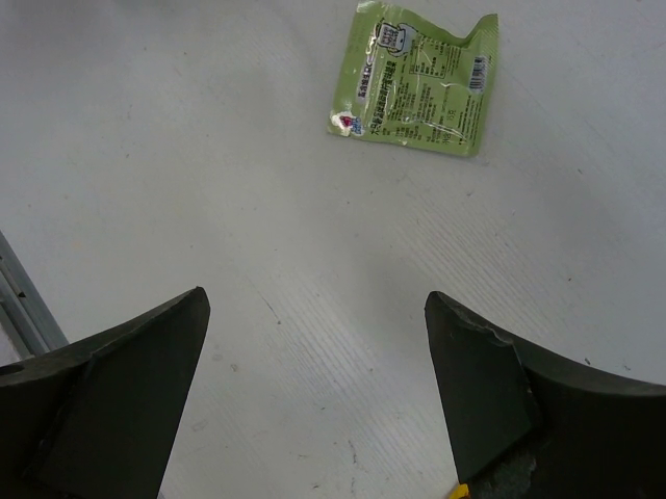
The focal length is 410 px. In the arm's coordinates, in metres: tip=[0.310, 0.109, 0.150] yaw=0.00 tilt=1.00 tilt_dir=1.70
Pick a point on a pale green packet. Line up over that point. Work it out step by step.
Pale green packet: pixel (414, 83)
Spot straight below the gripper: (361, 298)
Gap right in the image ≈ 0.037 m
Gap up in the image ≈ 0.142 m
Image right, in the arm's axes = (cos(yaw), sin(yaw)) = (cos(0.00), sin(0.00)) = (1.000, 0.000)
Image up, in the arm's axes = (-sin(yaw), cos(yaw)) = (0.000, 1.000)
Move = gap right × image right + gap up × image up = 0.037 × (1.000, 0.000) + 0.142 × (0.000, 1.000) = (0.037, 0.142) m
Goal = tip + move = (0.310, 0.109) + (0.037, 0.142) = (0.347, 0.251) m
Length of the move = √(0.037² + 0.142²) = 0.147 m
Lined up already (within 0.02 m)? 0.147 ≥ 0.02, so no
